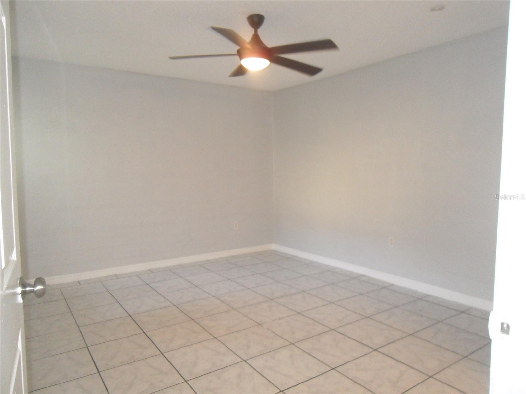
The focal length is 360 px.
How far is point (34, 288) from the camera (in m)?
0.956
